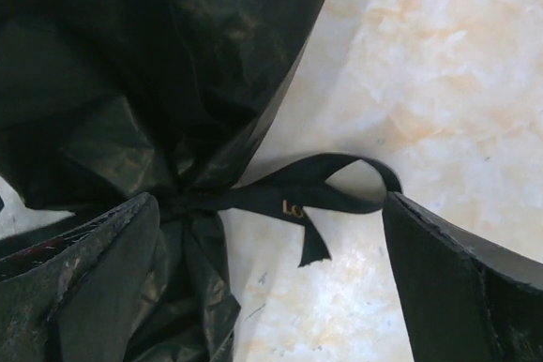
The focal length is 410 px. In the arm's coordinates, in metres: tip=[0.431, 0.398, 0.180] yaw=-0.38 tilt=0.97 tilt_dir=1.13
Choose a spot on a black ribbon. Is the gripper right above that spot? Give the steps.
Black ribbon: pixel (290, 190)
Where the gripper would land: (258, 192)
Error right in the image ≈ 0.022 m
Error up in the image ≈ 0.001 m
Image right, in the arm's axes = (cos(yaw), sin(yaw)) = (cos(-0.38), sin(-0.38)) = (0.929, -0.371)
Image up, in the arm's axes = (-sin(yaw), cos(yaw)) = (0.371, 0.929)
Move = error right · image right + error up · image up = 0.022 · (0.929, -0.371) + 0.001 · (0.371, 0.929) = (0.021, -0.007) m
Target = tip + move = (0.431, 0.398) + (0.021, -0.007) = (0.452, 0.391) m
Length of the move = √(0.021² + (-0.007)²) = 0.022 m
Lined up (within 0.02 m)? 0.022 ≥ 0.02, so no
